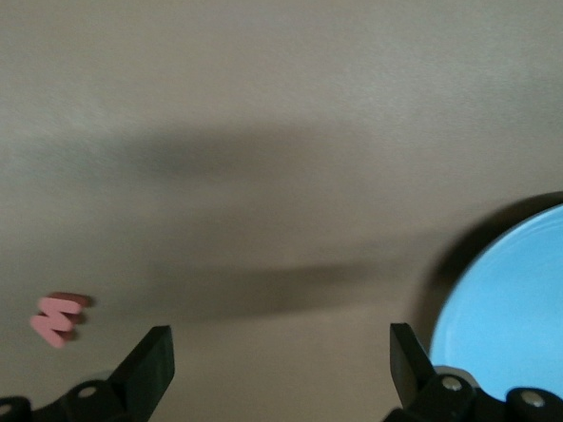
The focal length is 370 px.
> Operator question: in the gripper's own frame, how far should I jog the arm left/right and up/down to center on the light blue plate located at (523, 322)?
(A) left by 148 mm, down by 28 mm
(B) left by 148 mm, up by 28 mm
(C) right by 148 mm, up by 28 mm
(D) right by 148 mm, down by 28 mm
D
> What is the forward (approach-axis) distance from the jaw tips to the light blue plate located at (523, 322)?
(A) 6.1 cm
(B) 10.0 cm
A
